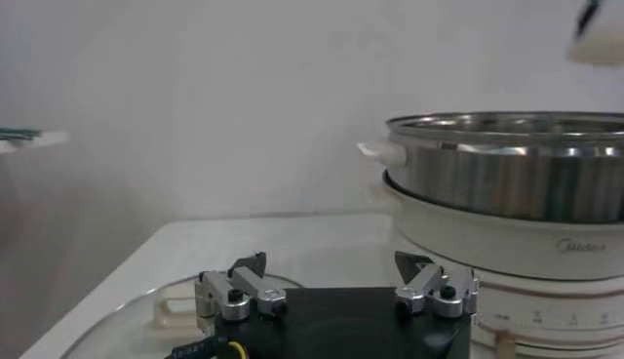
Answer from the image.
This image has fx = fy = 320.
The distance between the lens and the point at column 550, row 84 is 64.9 centimeters.
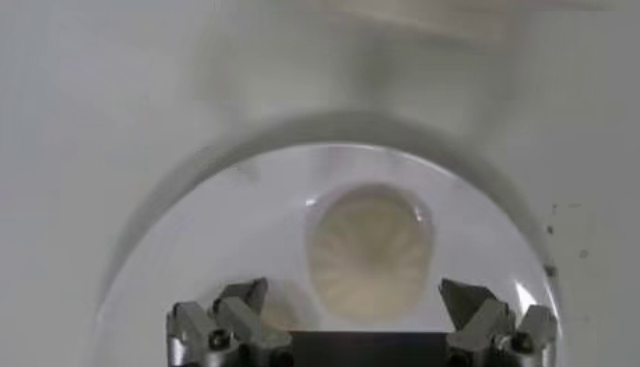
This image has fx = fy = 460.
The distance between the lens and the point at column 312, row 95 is 30.4 centimeters.
